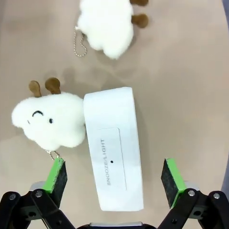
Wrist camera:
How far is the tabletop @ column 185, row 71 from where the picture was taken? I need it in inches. 8.3in
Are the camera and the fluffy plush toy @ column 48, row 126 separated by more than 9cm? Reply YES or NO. YES
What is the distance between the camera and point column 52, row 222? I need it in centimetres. 6.9cm
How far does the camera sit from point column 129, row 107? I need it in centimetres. 15.0cm
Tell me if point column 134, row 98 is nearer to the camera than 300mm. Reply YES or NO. YES
